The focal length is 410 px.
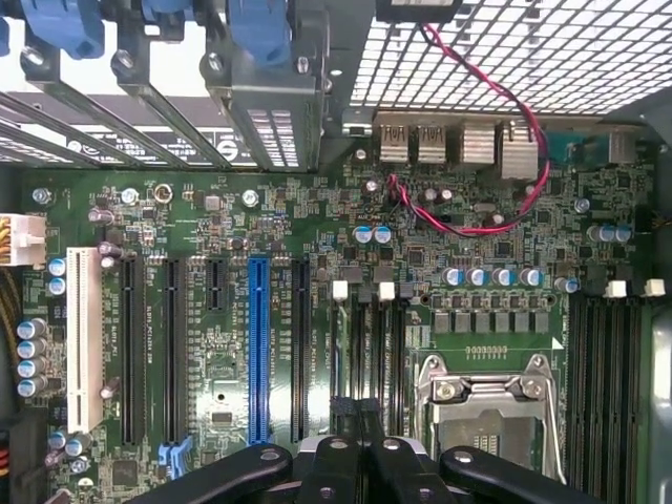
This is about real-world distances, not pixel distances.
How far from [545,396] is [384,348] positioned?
0.288 ft

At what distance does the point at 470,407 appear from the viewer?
20.6 centimetres

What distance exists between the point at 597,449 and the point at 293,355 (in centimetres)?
16.8

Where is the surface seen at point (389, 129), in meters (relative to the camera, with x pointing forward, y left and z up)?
(0.191, -0.025, 0.059)

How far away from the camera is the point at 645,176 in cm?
21.8

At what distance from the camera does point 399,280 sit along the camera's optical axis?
0.210m

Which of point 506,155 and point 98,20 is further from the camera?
point 506,155

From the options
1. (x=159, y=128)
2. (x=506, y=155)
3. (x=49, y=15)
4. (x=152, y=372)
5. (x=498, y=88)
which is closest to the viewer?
(x=49, y=15)

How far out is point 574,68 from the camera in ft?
0.429

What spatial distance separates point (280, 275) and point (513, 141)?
0.125 meters

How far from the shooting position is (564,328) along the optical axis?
21.6 centimetres

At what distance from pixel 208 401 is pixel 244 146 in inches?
5.04

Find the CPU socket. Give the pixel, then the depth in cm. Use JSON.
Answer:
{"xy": [484, 401], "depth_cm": 20.6}

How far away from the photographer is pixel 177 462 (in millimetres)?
194

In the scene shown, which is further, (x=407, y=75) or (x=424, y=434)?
(x=424, y=434)

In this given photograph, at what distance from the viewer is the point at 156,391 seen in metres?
0.204

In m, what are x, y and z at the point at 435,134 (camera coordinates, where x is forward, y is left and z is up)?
(0.193, -0.047, 0.057)

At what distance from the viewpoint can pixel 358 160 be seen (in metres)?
0.194
